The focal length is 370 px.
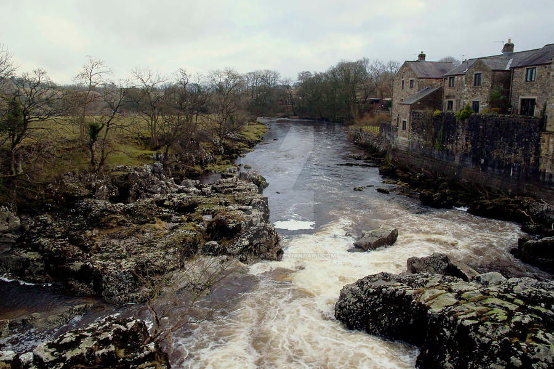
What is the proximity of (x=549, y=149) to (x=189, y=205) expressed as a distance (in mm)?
22877

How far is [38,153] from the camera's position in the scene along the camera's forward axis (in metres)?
23.1

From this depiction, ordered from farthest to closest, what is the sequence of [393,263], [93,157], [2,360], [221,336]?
1. [93,157]
2. [393,263]
3. [221,336]
4. [2,360]

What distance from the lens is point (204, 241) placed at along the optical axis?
16938 mm

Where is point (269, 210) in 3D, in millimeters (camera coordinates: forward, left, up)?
(23281, 489, -1683)

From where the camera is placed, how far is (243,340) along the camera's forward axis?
11156 mm

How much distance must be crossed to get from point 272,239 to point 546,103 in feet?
66.9

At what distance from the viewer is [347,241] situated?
1973 cm

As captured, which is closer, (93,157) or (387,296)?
(387,296)

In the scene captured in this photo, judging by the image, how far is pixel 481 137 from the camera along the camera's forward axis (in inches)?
1148

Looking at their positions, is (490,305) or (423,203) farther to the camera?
(423,203)

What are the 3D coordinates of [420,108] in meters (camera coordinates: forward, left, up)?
(39.31, -15.36, 8.19)

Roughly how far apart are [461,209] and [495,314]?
18674 mm

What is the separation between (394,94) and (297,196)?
92.7 ft

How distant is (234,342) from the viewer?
36.2 ft

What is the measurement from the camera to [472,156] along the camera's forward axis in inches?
1177

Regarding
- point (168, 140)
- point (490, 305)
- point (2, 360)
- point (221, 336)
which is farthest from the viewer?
point (168, 140)

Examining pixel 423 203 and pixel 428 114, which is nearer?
pixel 423 203

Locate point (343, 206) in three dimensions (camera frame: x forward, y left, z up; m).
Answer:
(26.42, -4.77, -1.55)

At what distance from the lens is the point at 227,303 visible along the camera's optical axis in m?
13.2

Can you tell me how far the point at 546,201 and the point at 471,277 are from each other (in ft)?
45.1

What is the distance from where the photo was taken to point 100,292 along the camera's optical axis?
13.5 meters

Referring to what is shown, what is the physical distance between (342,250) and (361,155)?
3075 centimetres
